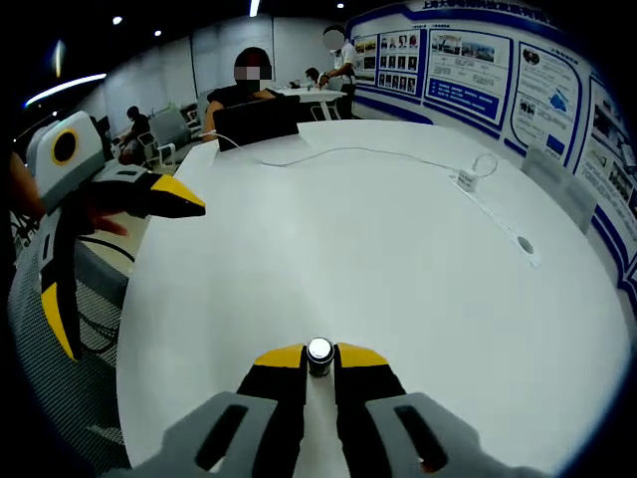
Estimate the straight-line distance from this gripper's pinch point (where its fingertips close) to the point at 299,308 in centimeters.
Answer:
5.9

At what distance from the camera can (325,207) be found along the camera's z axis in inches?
11.02

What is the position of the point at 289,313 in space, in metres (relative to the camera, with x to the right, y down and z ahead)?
(-0.029, 0.058, 0.175)

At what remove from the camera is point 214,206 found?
0.29 metres

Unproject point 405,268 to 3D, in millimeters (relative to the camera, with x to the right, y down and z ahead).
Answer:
(88, 22, 208)

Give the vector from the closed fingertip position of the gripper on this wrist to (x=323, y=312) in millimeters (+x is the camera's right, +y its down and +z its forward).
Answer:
(-2, -5, 51)

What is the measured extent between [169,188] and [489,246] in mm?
367

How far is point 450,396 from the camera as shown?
0.374 ft

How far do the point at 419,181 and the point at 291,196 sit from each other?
23.2cm

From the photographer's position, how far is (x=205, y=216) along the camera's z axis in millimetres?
274

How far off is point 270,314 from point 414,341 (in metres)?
0.13

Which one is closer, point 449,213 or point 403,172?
point 449,213

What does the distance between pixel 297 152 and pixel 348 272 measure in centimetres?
33.0

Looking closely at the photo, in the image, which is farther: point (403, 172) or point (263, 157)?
point (263, 157)

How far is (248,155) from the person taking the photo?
1.409 ft

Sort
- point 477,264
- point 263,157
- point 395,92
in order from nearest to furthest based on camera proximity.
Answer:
point 477,264 < point 263,157 < point 395,92

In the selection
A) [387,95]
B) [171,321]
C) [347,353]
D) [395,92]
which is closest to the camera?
[347,353]

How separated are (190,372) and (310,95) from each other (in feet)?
6.97

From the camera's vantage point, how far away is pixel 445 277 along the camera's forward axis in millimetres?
198

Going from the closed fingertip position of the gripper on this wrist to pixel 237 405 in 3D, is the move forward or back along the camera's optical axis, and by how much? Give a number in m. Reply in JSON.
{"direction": "back", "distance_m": 0.075}

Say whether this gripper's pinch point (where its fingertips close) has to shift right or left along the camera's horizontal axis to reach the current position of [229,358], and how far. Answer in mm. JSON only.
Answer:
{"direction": "left", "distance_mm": 81}

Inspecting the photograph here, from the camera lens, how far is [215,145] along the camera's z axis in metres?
0.52

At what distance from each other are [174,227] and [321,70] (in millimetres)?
4639

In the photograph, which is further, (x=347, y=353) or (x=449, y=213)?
(x=449, y=213)

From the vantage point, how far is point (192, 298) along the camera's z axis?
0.18 meters

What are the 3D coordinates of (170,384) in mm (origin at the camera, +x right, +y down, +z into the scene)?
(-132, 121, 117)

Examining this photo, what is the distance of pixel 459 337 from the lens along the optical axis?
151 millimetres
